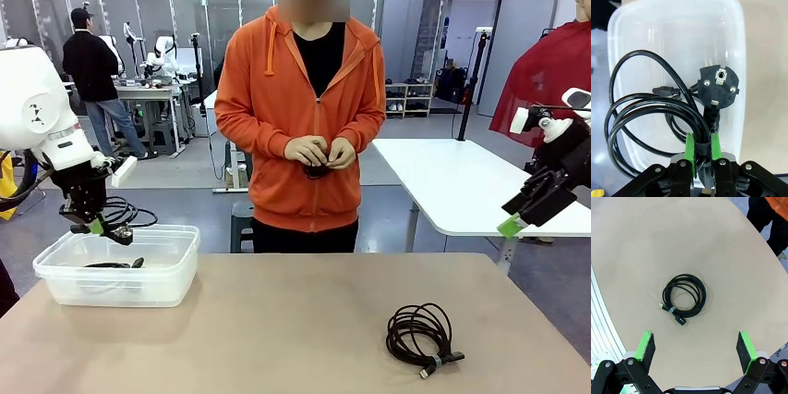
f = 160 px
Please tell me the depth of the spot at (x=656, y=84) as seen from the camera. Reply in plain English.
It's 13.5 in away.
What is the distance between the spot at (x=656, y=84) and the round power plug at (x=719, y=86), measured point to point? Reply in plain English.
Looks like 9.3 in.
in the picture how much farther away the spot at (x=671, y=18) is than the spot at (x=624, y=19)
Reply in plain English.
The gap is 2.2 in.
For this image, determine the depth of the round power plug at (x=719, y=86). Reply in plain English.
The round power plug at (x=719, y=86) sits about 5.1 in away.
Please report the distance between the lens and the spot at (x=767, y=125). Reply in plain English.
12.9 in, roughly.
